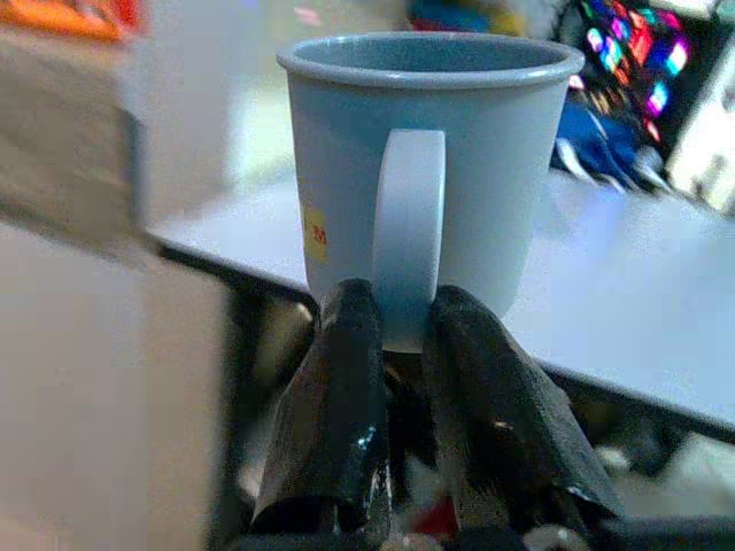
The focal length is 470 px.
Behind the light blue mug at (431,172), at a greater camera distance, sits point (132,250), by 0.384 m.
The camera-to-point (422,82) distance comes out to 0.093 m.
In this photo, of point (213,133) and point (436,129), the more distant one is point (213,133).
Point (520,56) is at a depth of 0.142 m.
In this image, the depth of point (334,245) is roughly 0.129 m.
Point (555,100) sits 0.112 m from the camera.
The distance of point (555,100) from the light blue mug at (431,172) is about 0.046 m.
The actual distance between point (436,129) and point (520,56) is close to 0.064 m.
